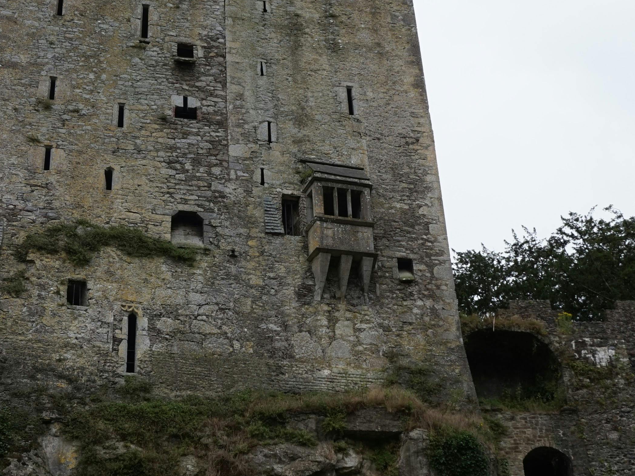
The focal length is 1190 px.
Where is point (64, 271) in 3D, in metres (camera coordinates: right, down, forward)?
(-5.12, 0.68, 24.15)

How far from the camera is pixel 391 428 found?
2260 cm

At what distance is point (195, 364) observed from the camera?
23.7 metres

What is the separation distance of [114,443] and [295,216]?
723cm

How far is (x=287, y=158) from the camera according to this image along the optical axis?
89.9ft

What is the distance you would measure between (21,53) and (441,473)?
13.5 metres

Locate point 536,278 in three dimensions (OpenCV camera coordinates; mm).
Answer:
(7201, 1340, 38792)

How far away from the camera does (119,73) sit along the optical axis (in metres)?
27.5

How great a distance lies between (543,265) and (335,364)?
16304mm

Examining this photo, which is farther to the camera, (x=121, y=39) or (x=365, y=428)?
(x=121, y=39)

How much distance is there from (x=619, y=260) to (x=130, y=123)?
1805cm

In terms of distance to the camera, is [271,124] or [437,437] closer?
[437,437]

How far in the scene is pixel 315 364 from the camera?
24.5m

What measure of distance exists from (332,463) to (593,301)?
59.2 ft

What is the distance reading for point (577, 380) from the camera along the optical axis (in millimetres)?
26722

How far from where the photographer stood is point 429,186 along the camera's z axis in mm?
27986

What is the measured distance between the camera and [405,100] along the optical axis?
29341 millimetres

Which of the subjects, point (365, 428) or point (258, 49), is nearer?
point (365, 428)

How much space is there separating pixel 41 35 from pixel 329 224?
8165 mm

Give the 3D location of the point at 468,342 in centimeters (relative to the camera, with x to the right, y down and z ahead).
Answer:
(357, 248, 2789)

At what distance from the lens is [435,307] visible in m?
26.1
